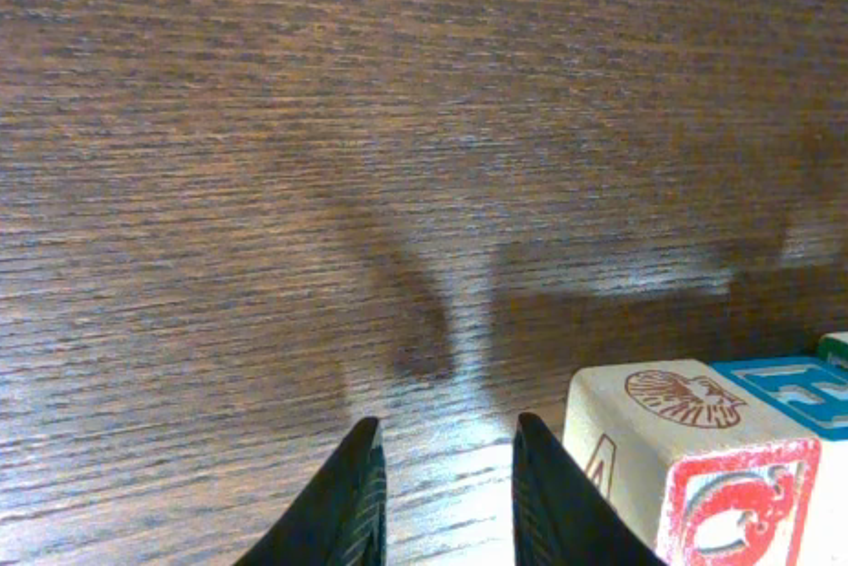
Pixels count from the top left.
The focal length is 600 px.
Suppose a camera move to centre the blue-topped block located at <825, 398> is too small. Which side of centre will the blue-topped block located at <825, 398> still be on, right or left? Right.
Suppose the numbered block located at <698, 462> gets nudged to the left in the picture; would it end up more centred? Yes.
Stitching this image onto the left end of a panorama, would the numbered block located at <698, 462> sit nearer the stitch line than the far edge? Yes.
